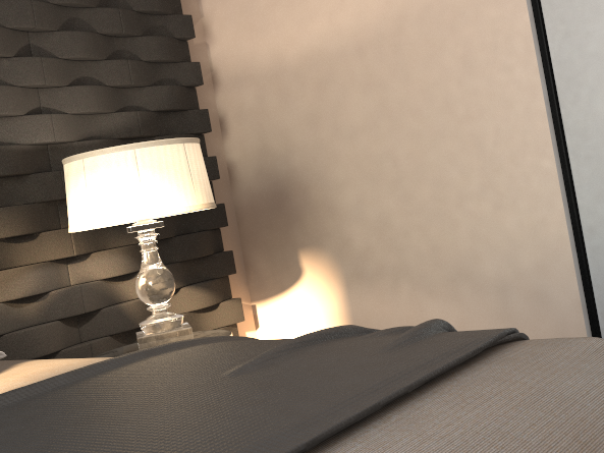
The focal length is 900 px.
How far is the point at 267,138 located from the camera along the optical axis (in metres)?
3.76

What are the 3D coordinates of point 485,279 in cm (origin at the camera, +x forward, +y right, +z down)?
(323, 66, 19)

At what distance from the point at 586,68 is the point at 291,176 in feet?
4.23

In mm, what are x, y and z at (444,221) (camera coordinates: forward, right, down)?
(3302, 528, -19)

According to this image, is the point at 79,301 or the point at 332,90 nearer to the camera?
the point at 79,301

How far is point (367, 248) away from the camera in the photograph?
3.53 metres

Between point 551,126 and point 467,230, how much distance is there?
1.61 ft

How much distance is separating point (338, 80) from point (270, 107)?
1.20ft

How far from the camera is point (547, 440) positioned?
100cm

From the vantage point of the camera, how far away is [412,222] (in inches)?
133

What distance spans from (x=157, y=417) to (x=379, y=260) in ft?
8.11

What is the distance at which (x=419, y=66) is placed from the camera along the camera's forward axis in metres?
3.28

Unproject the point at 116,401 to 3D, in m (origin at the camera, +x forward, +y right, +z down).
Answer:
(1.20, -0.24, 0.23)

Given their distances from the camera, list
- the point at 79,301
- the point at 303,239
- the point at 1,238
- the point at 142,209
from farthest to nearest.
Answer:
the point at 303,239 > the point at 79,301 > the point at 1,238 > the point at 142,209

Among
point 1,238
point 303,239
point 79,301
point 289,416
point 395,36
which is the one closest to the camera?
point 289,416

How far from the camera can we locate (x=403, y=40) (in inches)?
130

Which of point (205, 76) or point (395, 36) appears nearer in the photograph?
point (395, 36)

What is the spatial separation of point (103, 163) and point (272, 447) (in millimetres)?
1871

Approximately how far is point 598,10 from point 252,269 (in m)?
1.80

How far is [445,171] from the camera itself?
3271mm

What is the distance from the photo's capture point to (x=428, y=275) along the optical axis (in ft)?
11.1

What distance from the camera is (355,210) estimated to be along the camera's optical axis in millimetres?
3536

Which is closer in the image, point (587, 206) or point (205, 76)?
point (587, 206)
